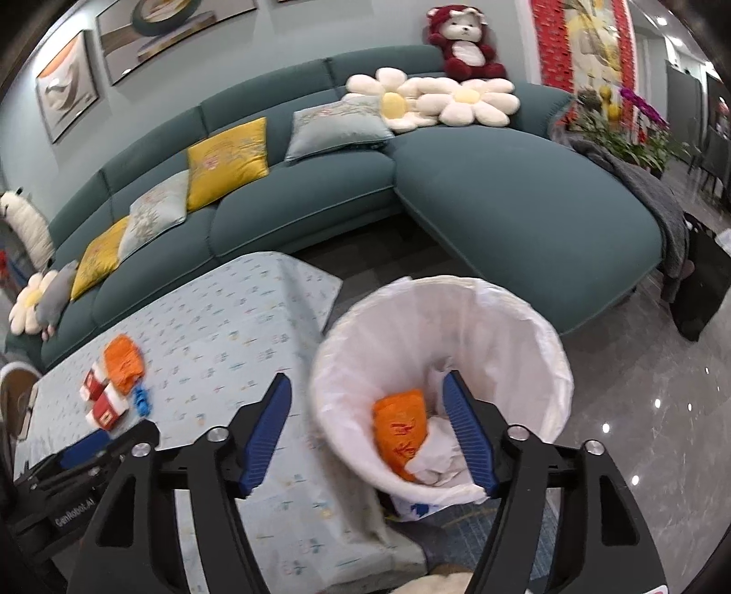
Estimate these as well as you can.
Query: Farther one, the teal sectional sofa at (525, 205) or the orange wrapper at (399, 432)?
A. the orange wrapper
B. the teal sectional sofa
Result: B.
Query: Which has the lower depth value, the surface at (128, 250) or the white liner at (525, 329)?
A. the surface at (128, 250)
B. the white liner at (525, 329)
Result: B.
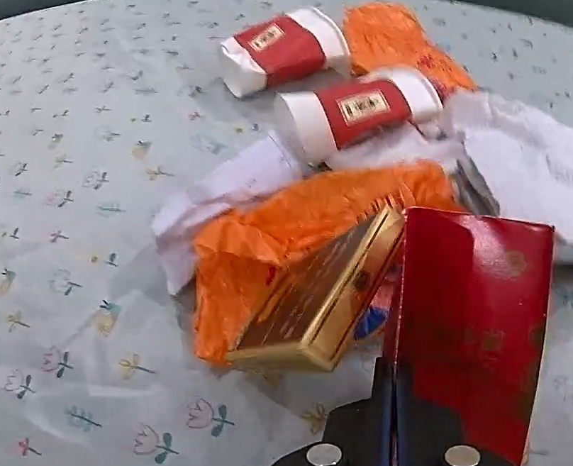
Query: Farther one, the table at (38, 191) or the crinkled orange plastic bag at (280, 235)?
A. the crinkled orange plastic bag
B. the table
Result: B.
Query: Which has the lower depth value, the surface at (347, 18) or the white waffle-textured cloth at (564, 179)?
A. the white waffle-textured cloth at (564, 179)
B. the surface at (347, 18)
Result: A.
